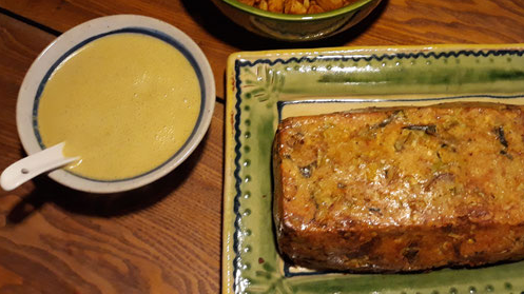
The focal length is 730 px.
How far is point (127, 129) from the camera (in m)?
0.537
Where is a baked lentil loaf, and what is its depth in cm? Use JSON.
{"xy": [431, 185], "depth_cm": 52.4}
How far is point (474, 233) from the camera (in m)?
0.522
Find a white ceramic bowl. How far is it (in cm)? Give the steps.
Position in the image: (81, 40)
Opposite edges: (16, 118), (210, 70)
Size in pixels = √((210 − 16)² + (118 − 70)²) = 200 px
Physical size ≈ 14.5 cm
Depth = focal length × physical size / size in pixels = 730 × 14.5 / 200 = 52.9 cm
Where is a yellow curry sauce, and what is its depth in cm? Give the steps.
Position in the image: (119, 104)
Opposite edges: (41, 136), (195, 77)
Size in pixels = √((195 − 41)² + (136 − 77)²) = 165 px
Physical size ≈ 12.2 cm
Depth = focal length × physical size / size in pixels = 730 × 12.2 / 165 = 54.0 cm
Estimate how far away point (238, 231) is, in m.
0.537
